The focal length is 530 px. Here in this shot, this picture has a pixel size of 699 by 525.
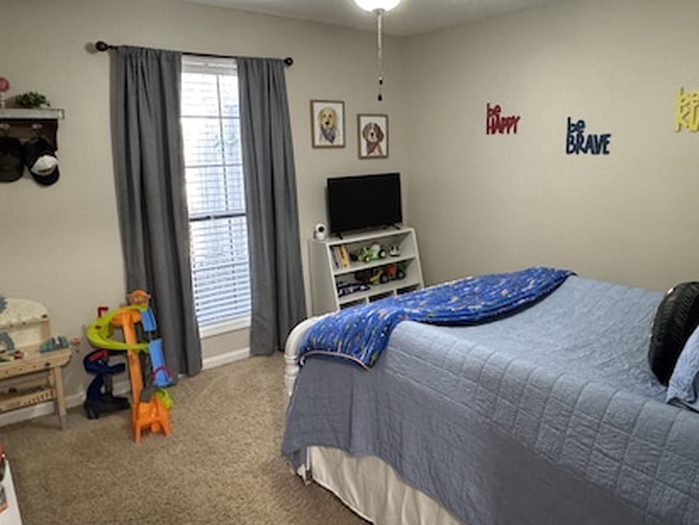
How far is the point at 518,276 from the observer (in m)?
2.89

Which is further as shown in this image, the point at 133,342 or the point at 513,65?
the point at 513,65

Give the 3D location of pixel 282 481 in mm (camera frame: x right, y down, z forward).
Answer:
(-301, 1019, 2540)

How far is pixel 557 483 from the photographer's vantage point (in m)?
1.47

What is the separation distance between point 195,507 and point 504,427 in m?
1.49

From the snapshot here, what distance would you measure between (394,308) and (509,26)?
2.52 metres

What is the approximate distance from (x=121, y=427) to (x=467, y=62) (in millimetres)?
3427

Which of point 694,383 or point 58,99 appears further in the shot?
point 58,99

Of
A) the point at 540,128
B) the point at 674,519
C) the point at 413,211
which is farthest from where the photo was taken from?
the point at 413,211

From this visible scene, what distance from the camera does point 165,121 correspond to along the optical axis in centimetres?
342

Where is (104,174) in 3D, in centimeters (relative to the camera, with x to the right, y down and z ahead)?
(-148, -54, 333)

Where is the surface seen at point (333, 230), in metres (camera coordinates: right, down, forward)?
(-0.11, -0.26, 4.24)

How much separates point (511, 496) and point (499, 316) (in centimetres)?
88

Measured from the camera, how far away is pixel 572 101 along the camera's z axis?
3372 millimetres

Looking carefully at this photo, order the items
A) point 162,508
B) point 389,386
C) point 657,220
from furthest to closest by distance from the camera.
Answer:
point 657,220
point 162,508
point 389,386

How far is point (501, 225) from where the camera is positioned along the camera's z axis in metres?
4.01

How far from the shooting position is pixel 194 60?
353 centimetres

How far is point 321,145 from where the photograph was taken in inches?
163

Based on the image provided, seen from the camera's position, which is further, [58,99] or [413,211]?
[413,211]

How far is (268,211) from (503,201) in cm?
176

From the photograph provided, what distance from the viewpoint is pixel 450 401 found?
1.82 metres

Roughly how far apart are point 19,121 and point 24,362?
132 cm

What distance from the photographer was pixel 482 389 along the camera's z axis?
1728mm
